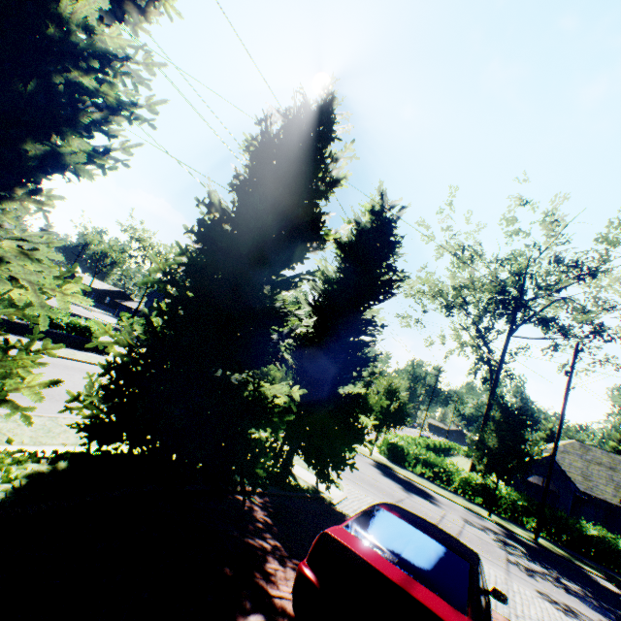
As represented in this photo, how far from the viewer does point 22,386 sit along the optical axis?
4230mm

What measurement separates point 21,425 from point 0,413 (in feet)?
2.52

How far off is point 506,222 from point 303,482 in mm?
20947

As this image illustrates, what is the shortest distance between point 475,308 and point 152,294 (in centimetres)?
6362

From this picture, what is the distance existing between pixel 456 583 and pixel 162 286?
664 centimetres

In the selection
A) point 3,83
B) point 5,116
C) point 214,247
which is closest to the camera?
point 5,116

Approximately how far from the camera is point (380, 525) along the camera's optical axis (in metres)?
4.00

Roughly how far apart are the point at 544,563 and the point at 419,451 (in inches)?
409

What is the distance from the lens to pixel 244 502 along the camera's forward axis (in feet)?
20.4

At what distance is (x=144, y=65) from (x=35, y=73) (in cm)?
158

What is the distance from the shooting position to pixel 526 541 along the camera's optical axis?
55.9ft

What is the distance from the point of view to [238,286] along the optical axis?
6.70m

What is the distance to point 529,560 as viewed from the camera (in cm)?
1395

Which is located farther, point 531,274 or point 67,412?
point 531,274

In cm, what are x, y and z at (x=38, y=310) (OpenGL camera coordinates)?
(-340, -1, -388)

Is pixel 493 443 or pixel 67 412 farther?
pixel 493 443

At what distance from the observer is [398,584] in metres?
3.04

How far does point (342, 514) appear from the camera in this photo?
10578 millimetres

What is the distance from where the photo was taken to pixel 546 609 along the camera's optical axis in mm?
9578

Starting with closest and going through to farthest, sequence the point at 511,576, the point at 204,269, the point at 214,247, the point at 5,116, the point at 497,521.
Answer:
the point at 5,116 < the point at 204,269 < the point at 214,247 < the point at 511,576 < the point at 497,521

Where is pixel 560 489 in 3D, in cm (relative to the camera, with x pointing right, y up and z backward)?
(2130, -1526, -2647)

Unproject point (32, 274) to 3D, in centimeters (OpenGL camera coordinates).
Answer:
(-352, 46, -393)

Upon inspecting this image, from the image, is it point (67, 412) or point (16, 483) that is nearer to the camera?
point (16, 483)
